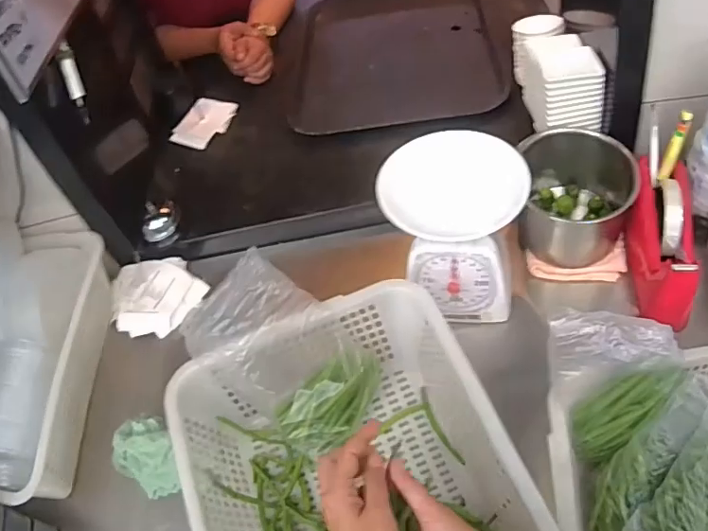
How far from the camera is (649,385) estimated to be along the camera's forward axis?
0.455 m

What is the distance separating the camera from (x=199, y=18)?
111.8cm

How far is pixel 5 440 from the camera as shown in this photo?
603 mm

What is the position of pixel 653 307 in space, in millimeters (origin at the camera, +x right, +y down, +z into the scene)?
(335, 50, 591)

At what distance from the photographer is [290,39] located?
3.534 ft

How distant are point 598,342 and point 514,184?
200mm

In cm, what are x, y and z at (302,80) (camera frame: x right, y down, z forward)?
(-9.0, -31.5, 95.9)

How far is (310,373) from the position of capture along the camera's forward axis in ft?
2.064

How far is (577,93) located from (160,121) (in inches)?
26.72

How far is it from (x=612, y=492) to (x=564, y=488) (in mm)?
48

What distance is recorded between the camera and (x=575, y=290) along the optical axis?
2.517 ft

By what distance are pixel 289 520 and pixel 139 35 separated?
2.979ft

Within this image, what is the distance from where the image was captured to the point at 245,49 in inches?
37.58

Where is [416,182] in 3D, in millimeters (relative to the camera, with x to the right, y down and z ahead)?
(65, -87, 605)

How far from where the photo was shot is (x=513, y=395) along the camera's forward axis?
682 mm

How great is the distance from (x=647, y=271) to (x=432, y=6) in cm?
69.6

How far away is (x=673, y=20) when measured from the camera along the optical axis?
0.555 meters

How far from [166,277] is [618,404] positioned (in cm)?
59.5
